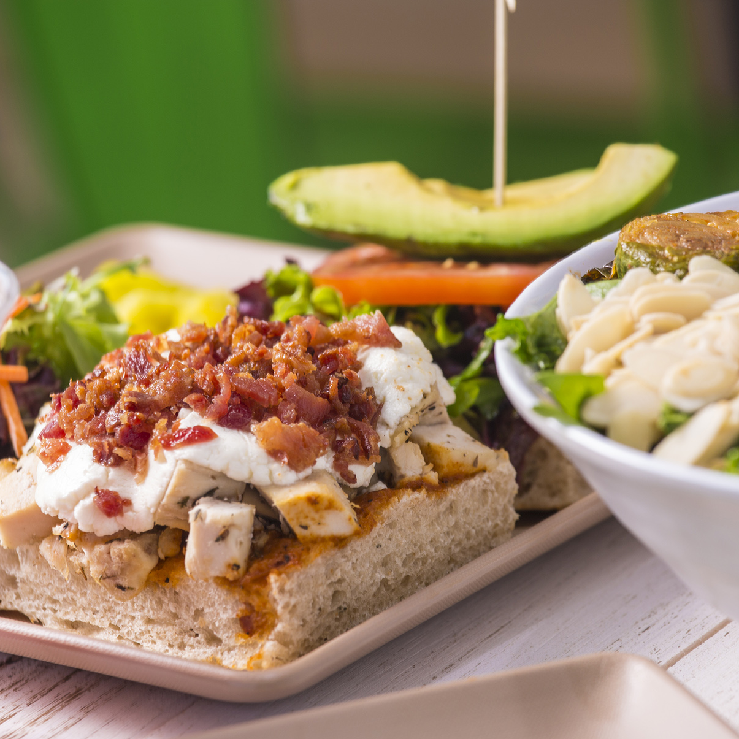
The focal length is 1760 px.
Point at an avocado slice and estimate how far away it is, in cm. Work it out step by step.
Position in the image: (471, 208)
Endpoints: (273, 205), (668, 187)
Apparent size = sqrt((668 - 273)^2 + (205 - 187)^2) = 395 px
Real size ≈ 11.2 cm
Depth = focal length * real size / apparent size = 1760 * 11.2 / 395 = 49.9 cm
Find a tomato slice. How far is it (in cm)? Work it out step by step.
Position in the image: (422, 280)
Endpoints: (311, 275), (541, 273)
Apparent size = sqrt((541 - 311)^2 + (275 - 273)^2) = 230 px
Real size ≈ 6.4 cm
Depth = focal length * real size / apparent size = 1760 * 6.4 / 230 = 49.0 cm
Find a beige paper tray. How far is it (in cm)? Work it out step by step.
Position in the image: (348, 646)
Endpoints: (99, 234), (348, 660)
Apparent size = sqrt((348 - 99)^2 + (660 - 234)^2) = 493 px
Real size ≈ 10.8 cm
Depth = focal length * real size / apparent size = 1760 * 10.8 / 493 = 38.6 cm
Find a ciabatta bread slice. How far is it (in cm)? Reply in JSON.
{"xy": [275, 582], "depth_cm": 37.5}
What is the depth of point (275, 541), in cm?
39.0
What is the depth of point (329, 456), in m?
0.392
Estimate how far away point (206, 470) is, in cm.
38.3
